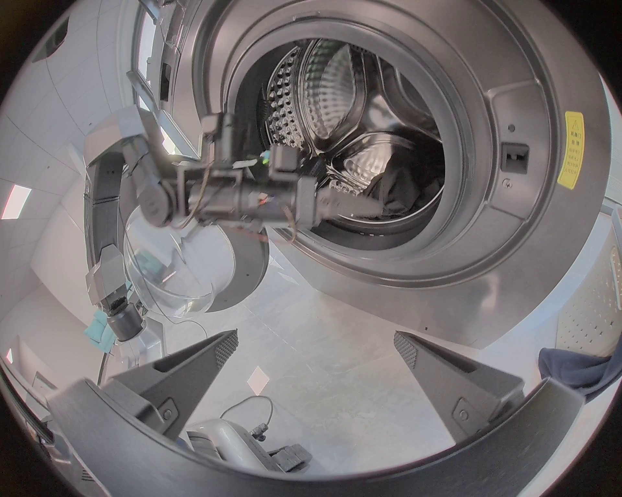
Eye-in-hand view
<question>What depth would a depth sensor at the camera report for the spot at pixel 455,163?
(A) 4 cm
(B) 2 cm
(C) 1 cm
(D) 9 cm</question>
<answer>D</answer>
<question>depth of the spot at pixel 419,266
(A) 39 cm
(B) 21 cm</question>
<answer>B</answer>
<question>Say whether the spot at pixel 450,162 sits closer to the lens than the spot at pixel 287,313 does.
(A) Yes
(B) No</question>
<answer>A</answer>
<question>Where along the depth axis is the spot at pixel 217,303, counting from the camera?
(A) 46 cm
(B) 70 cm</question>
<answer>A</answer>
